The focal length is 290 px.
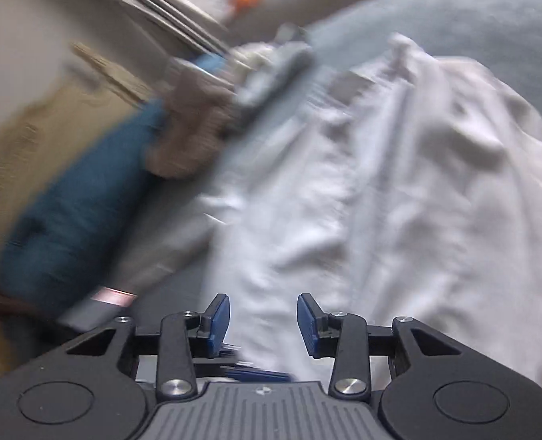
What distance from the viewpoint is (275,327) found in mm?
302

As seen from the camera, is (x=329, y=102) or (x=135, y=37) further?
(x=135, y=37)

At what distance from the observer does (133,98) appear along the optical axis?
146.6 centimetres

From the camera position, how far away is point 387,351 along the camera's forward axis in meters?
0.086

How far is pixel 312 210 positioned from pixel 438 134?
0.170m

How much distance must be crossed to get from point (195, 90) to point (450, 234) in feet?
2.305

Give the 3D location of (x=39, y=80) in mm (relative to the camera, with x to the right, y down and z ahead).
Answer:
(-1219, -757, 1098)

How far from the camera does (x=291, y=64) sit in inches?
25.04

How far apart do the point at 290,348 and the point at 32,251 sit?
1036mm

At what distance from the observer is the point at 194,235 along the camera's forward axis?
506 millimetres

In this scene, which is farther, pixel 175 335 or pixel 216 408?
pixel 175 335

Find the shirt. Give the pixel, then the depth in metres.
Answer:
(405, 195), 0.273 metres

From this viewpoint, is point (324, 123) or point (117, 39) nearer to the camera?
point (324, 123)

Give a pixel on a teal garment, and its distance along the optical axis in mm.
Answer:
[78,204], 856 mm

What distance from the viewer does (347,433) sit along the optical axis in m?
0.041

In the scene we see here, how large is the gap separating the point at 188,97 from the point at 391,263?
68.4 centimetres

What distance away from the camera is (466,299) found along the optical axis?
7.22 inches

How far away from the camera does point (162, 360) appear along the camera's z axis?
0.216ft

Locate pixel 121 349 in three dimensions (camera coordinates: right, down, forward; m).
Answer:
(-0.040, 0.034, 0.067)
